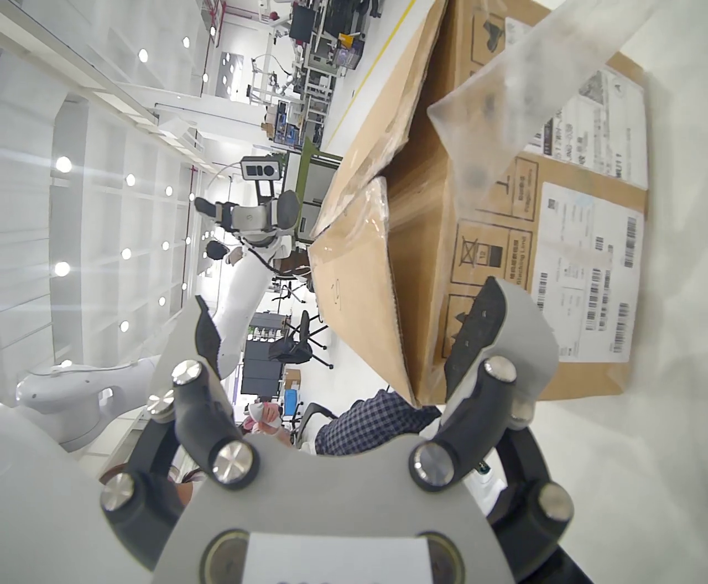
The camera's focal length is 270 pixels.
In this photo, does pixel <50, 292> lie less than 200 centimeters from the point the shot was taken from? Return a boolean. False
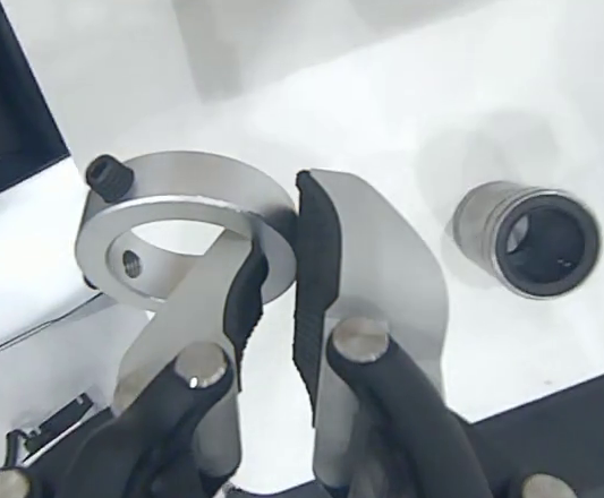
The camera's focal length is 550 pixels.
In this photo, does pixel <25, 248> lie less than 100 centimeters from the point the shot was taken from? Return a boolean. True
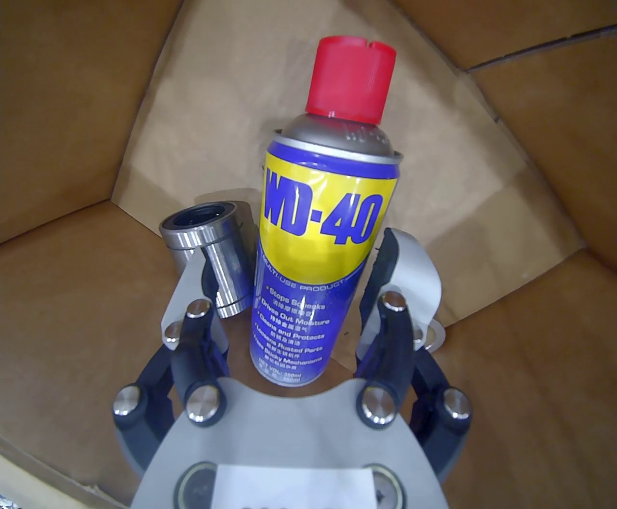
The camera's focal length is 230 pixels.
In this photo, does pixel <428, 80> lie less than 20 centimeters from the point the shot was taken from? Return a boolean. True
